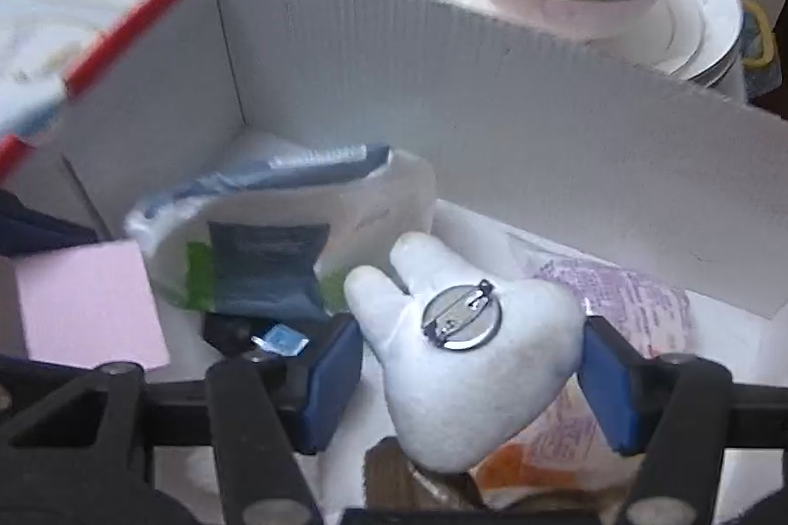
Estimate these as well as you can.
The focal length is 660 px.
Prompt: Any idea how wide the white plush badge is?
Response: Best guess: 1.6 inches.

